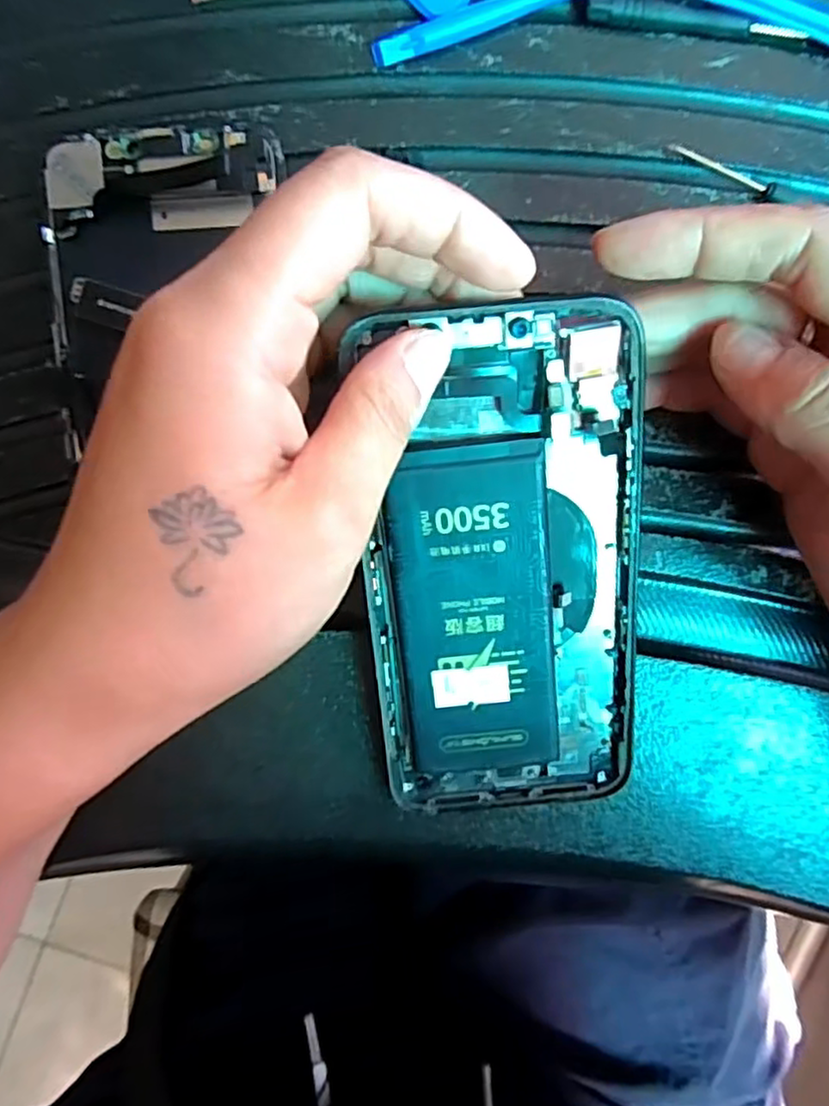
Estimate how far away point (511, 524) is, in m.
0.189
